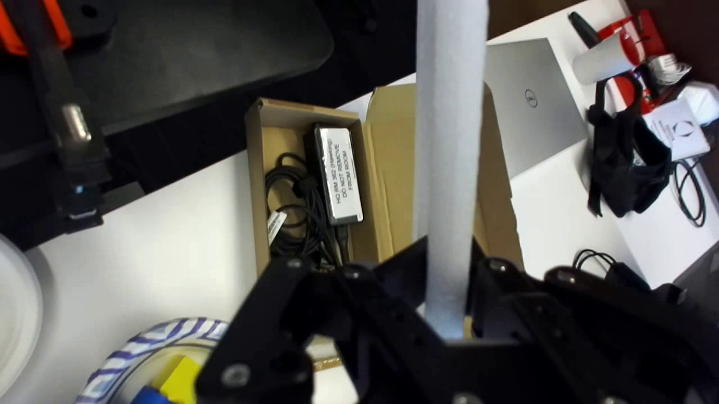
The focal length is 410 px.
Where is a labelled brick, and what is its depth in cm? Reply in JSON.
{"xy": [339, 174], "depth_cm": 44.6}
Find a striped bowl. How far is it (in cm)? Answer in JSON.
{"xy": [148, 341], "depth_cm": 31.0}
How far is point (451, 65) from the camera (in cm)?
11.4
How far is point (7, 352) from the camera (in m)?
0.287
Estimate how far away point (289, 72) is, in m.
0.313
